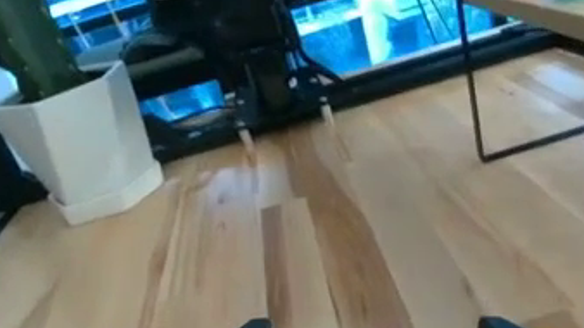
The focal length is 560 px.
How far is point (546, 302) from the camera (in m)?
0.322
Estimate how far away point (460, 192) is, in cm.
45.9
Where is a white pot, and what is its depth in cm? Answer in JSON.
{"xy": [75, 133], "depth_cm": 56.1}
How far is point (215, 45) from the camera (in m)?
0.644
